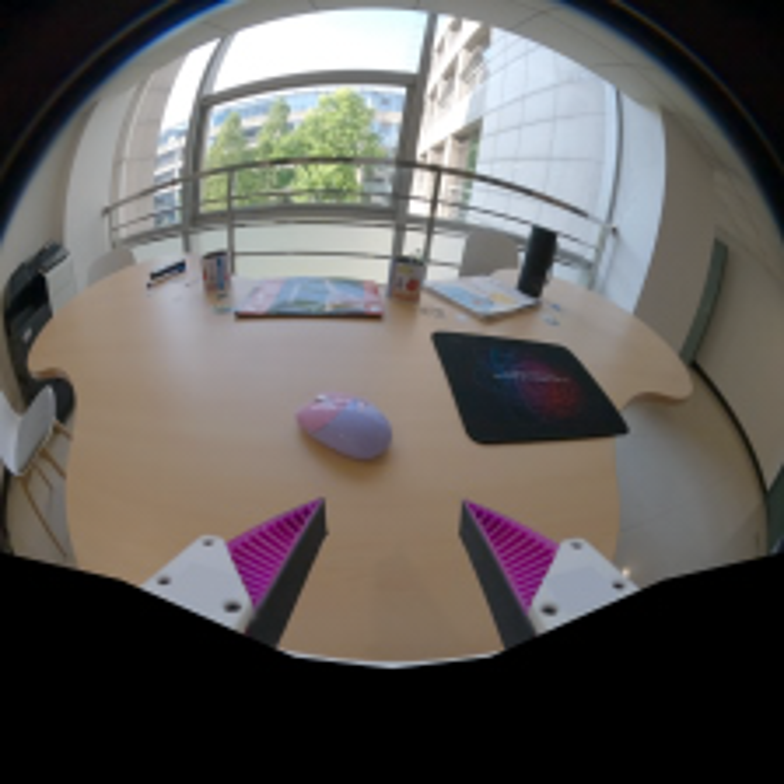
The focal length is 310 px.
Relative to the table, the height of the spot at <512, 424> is 0.000 metres.
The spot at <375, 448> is 0.015 metres above the table.
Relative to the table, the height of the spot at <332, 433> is 0.022 metres.
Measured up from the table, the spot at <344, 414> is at 0.036 metres.
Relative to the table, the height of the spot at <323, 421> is 0.027 metres.
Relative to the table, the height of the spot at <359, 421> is 0.035 metres.
